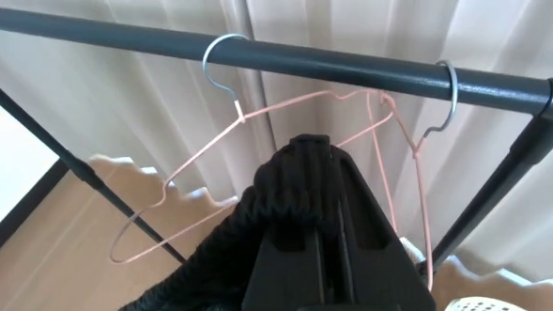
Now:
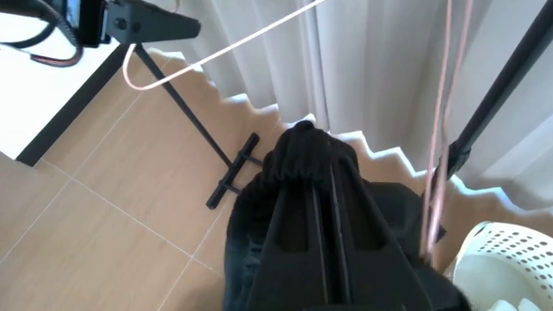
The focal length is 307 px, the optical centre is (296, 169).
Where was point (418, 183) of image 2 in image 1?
hidden
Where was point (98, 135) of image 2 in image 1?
[35, 256]
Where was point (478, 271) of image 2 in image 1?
out of view
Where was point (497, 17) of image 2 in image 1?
[423, 133]
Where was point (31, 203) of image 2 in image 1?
out of view
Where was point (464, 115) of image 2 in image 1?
[411, 201]
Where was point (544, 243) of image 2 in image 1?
[506, 309]
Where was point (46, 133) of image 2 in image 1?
out of view
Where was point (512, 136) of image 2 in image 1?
[453, 215]
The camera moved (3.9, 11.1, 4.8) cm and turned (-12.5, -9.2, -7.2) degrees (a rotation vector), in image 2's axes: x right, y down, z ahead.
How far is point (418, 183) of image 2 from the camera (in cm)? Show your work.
In image 1: hidden, so can't triangulate
Depth ≈ 127.6 cm
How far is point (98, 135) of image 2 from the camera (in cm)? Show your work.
In image 1: (35, 256)
Lens distortion: small
Corrected for the turn = (35, 256) rotated by (12.5, 9.2, 7.2) degrees = (112, 156)
Shift in y = 156 − 135 = 21 px
Pixels from centre = 156 − 169 = -13 px
Depth = (focal length × move down − pixels from centre × move ahead) / shift = (307 × 11.1 − (-13) × 4.8) / 21 = (3407.7 − (-62.4)) / 21 = 3470.1 / 21 = 165.2 cm
